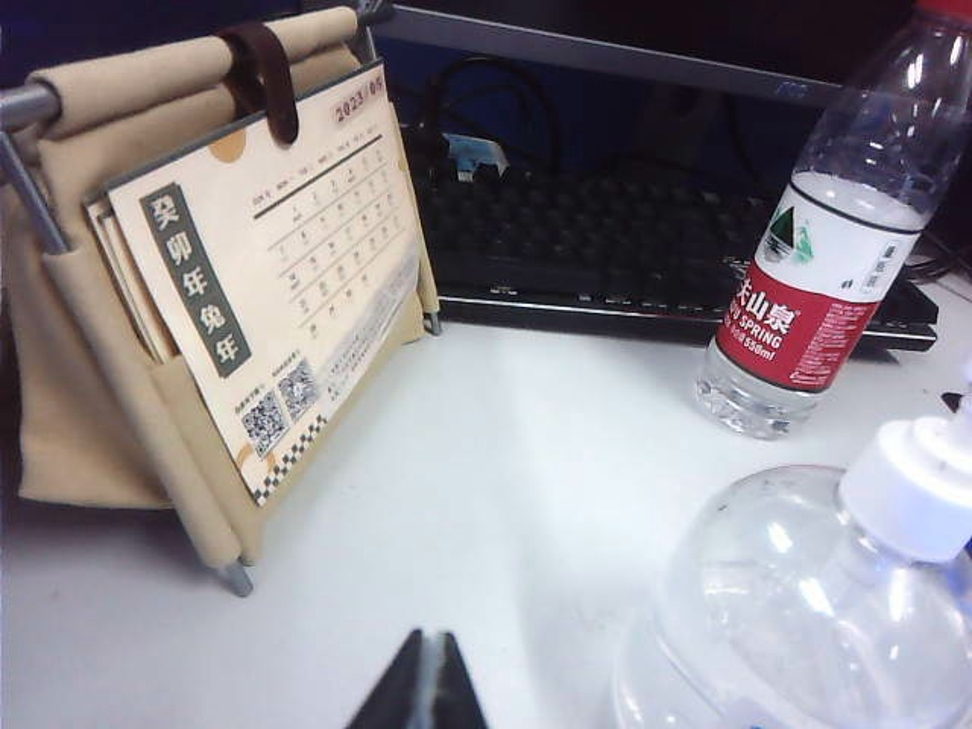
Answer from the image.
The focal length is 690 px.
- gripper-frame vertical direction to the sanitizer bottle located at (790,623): Down.
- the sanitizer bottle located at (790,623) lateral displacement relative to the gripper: 8.1 cm to the right.
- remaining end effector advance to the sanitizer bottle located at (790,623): 5.6 cm.
